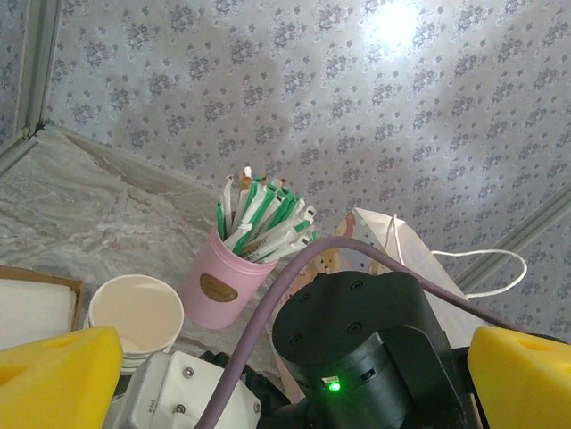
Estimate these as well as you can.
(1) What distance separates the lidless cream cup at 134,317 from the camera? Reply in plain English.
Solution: Estimated at 15.7 inches.
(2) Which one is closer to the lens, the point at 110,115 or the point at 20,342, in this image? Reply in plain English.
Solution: The point at 20,342, I think.
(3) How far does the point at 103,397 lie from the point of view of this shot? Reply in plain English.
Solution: About 3.4 inches.
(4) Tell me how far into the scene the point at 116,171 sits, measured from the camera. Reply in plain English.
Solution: I'd say 27.1 inches.
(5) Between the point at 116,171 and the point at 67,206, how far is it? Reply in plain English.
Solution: Straight line: 5.7 inches.
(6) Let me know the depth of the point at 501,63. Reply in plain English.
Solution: Maybe 27.9 inches.
